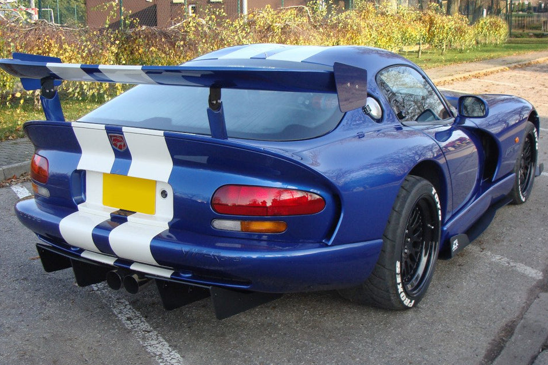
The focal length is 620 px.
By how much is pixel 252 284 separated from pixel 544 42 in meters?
36.3

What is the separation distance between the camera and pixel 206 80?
8.61 ft

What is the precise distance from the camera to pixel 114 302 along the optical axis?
3471 mm

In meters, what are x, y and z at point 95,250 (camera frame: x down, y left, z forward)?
(0.32, 0.84, 2.90)

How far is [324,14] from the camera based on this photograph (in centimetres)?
1640

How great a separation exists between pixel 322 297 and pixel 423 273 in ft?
1.93

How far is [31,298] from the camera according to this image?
11.6 ft

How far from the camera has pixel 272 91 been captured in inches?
117

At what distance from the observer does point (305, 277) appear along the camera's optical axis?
271 cm

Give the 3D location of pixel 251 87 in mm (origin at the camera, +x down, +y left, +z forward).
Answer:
(-410, 98, 2665)

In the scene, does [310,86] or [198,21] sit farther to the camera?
[198,21]

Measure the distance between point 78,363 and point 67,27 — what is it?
880cm

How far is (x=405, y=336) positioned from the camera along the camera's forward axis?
121 inches

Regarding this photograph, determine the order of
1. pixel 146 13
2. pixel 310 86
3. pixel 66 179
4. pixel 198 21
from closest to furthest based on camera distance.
pixel 310 86 < pixel 66 179 < pixel 198 21 < pixel 146 13

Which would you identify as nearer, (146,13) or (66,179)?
(66,179)

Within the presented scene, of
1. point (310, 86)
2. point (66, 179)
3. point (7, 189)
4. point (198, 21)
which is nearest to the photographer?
point (310, 86)

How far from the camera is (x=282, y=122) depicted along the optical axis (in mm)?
2992

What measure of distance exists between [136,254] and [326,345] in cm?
101

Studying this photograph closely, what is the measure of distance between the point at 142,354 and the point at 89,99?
8861 millimetres

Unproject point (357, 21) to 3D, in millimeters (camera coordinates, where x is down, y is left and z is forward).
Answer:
(-4464, -2320, 17102)

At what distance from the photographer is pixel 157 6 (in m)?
21.1

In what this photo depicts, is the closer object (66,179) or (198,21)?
(66,179)

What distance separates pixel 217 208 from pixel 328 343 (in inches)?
35.9
